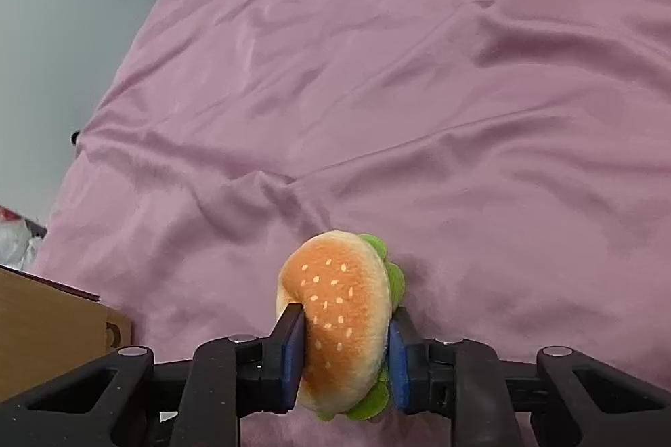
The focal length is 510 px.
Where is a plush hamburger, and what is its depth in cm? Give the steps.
Position in the image: (342, 279)
Opposite edges: (322, 416), (348, 232)
Apparent span = √((348 - 322)² + (416 - 232)²) = 186 px
True span ≈ 5.2 cm
Distance from the camera = focal length × true span / apparent span = 510 × 5.2 / 186 = 14.3 cm
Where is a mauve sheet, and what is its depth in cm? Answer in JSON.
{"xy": [602, 129], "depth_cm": 17.1}
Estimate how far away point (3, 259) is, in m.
1.118
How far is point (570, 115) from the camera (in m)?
0.181
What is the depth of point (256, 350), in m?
0.103
